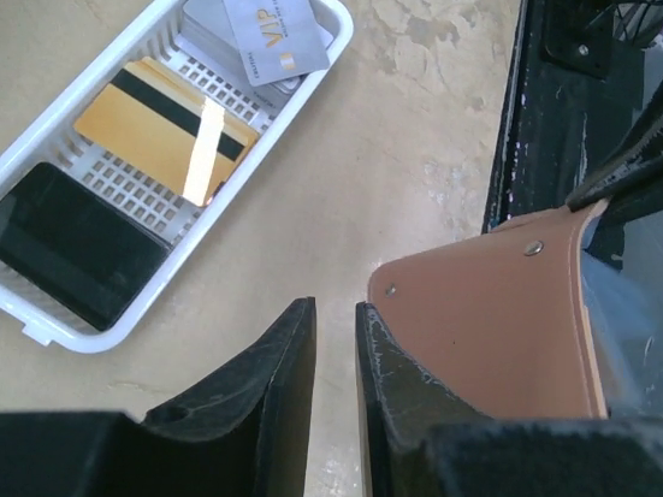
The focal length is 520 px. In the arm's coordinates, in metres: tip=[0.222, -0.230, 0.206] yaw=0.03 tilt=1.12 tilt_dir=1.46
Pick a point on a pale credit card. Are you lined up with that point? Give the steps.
Pale credit card: at (270, 13)
Going straight down, the gripper lands at: (261, 339)
Error right in the picture: about -0.009 m
Error up in the picture: about 0.206 m
Picture right, in the arm's axes = (cos(yaw), sin(yaw)) = (cos(0.03), sin(0.03)) = (1.000, 0.030)
Picture up, in the arm's axes = (-sin(yaw), cos(yaw)) = (-0.030, 1.000)
Move = error right * picture right + error up * picture up = -0.009 * (1.000, 0.030) + 0.206 * (-0.030, 1.000) = (-0.015, 0.206) m
New position = tip + move = (0.222, -0.230) + (-0.015, 0.206) = (0.207, -0.024) m
Distance to move = sqrt((-0.015)^2 + 0.206^2) = 0.207 m
Lined up (within 0.02 m)? 0.207 >= 0.02, so no
